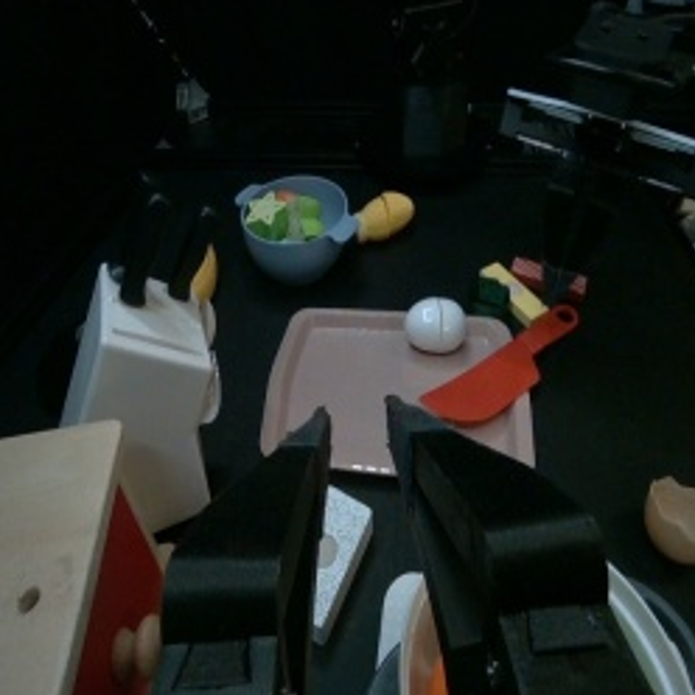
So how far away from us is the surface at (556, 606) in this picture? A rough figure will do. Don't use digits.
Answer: seventy-one millimetres
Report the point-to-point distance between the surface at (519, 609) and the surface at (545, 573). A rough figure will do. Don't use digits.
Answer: six millimetres
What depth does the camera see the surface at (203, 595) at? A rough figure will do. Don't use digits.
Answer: sixty-nine millimetres
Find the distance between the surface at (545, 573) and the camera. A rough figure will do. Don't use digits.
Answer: seventy millimetres
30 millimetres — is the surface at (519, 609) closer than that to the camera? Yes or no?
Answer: no
